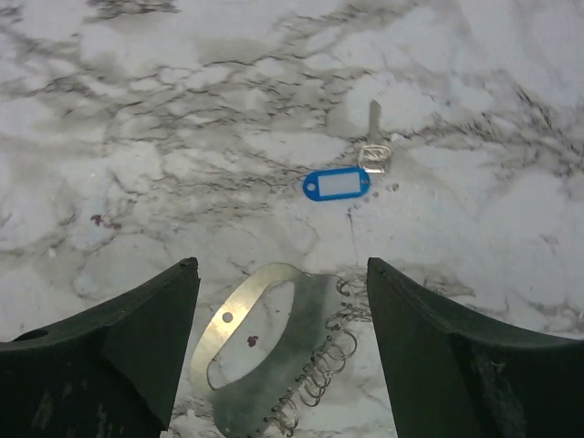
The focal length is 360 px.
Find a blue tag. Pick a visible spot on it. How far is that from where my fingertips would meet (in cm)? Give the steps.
Where the fingertips would meet: pixel (280, 268), depth: about 14.9 cm
Blue tag: pixel (343, 182), depth: about 26.2 cm
Ahead = object depth - fingertip depth = 26.2 - 14.9 = 11.3 cm
Right of the fingertips: about 4.1 cm
Down from the fingertips: about -4.8 cm
Distance = sqrt(ahead^2 + right^2 + down^2) = sqrt(11.3^2 + 4.1^2 + (-4.8)^2) = 12.9 cm
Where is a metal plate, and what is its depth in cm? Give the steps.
Pixel: (244, 401)
Edge pixels: (213, 411), (309, 276)
Apparent size = sqrt((309 - 213)^2 + (411 - 276)^2) = 166 px
Real size: about 13.0 cm
Depth = focal length * real size / apparent size = 360 * 13.0 / 166 = 28.2 cm
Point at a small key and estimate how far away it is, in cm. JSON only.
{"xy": [374, 159], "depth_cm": 26.2}
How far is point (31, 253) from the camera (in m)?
0.28
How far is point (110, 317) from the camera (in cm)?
8.6
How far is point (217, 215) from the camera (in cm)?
27.1
